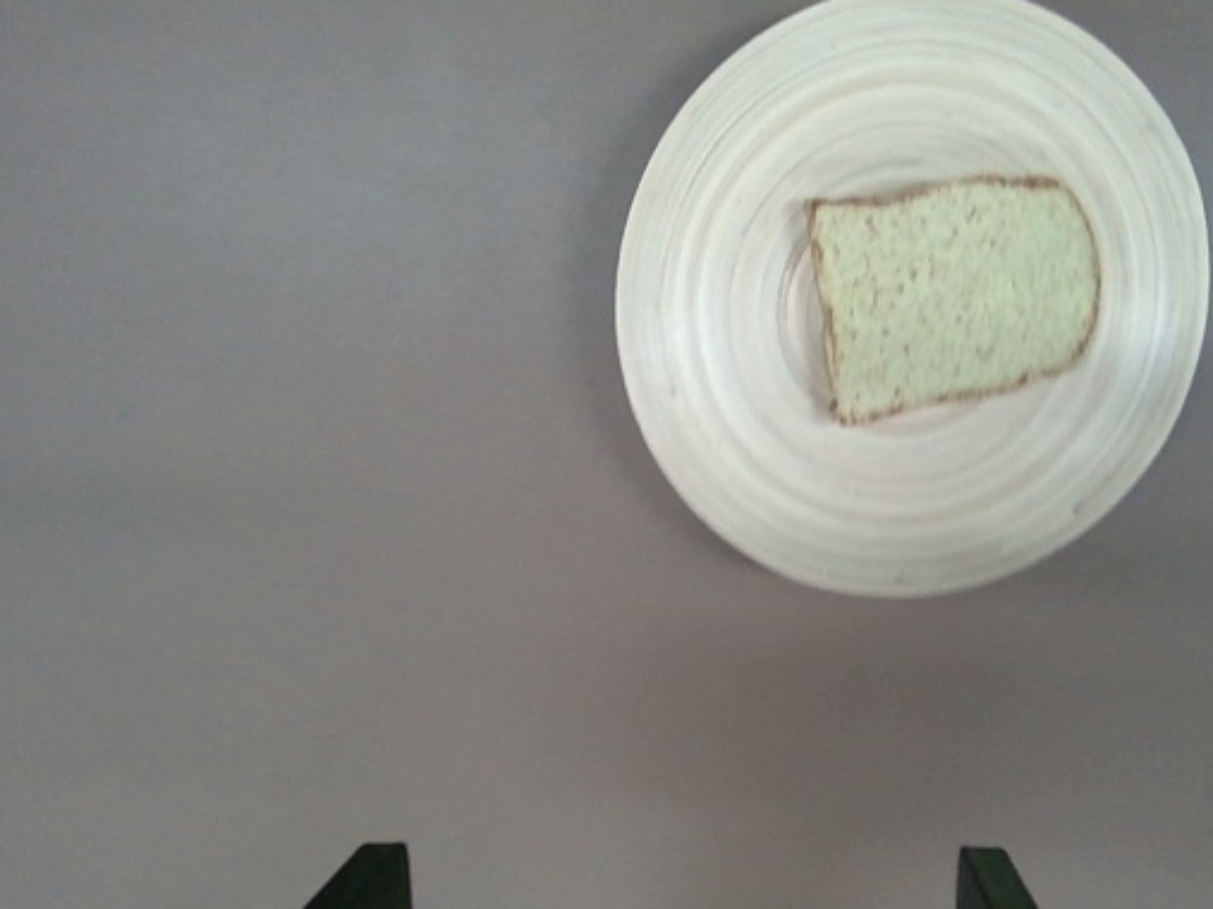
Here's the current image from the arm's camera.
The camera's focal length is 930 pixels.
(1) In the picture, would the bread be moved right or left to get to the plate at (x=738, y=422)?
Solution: Left.
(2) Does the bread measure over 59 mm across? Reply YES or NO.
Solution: YES.
